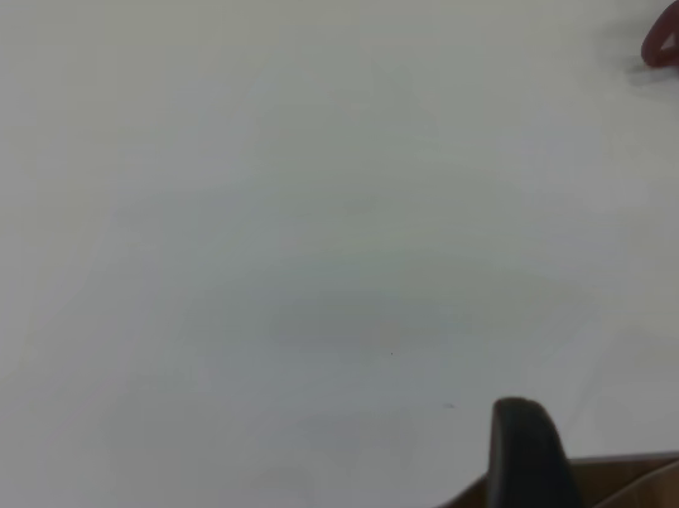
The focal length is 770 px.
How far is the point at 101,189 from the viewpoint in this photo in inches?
21.80

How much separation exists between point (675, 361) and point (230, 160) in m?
0.33

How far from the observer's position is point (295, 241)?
1.734 ft

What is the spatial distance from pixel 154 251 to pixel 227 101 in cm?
13.3

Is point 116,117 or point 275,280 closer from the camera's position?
point 275,280

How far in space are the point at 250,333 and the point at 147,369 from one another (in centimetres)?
6.7

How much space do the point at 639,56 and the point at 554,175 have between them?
0.13m

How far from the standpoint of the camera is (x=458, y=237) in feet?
1.72

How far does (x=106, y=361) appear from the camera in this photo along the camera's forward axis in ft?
1.62

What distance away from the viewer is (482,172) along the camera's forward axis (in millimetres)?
548

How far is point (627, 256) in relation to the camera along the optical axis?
1.682 ft

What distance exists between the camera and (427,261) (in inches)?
20.36

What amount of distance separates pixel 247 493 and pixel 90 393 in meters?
0.12

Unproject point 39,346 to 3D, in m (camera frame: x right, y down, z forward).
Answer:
(-0.190, 0.059, 0.500)

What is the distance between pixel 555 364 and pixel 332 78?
0.27m

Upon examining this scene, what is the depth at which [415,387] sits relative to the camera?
47.7 centimetres

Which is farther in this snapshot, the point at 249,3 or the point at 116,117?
the point at 249,3

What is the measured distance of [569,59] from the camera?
59.3 cm

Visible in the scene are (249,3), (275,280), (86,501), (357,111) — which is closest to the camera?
(86,501)

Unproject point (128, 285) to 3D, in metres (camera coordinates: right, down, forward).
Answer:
(-0.139, 0.021, 0.517)

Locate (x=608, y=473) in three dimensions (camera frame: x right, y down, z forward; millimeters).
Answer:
(455, 372, 1289)

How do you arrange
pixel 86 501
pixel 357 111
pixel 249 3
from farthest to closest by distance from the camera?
pixel 249 3
pixel 357 111
pixel 86 501

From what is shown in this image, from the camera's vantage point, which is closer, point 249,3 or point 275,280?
point 275,280
